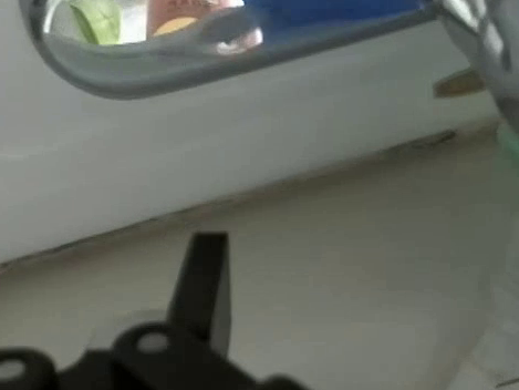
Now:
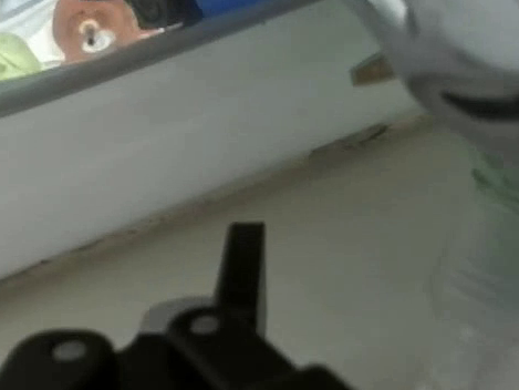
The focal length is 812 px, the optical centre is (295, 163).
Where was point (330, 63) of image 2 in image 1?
[418, 77]
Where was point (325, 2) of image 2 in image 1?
[427, 26]
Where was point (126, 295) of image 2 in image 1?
hidden
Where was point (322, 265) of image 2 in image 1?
[392, 245]
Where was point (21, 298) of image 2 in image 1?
[132, 248]
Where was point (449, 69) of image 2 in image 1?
out of view
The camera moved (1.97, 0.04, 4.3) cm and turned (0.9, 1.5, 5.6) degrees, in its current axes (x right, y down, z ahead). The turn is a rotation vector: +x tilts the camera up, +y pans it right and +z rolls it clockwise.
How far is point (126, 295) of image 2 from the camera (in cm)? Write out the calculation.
In image 1: hidden, so can't triangulate
Depth by eye ~ 23.2 cm
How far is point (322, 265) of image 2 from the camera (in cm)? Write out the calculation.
In image 1: (392, 245)
Lens distortion: small
Without the rotation = (392, 245) rotated by (-0.9, -1.5, -5.6) degrees = (379, 249)
Shift in x = 379 - 322 = 57 px
Pixels from centre = 379 - 295 = 84 px
Depth = (focal length * move right - pixels from centre * move ahead) / shift = (812 * 1.97 - 84 * 4.3) / 57 = (1599.64 - 361.2) / 57 = 1238.44 / 57 = 21.7 cm
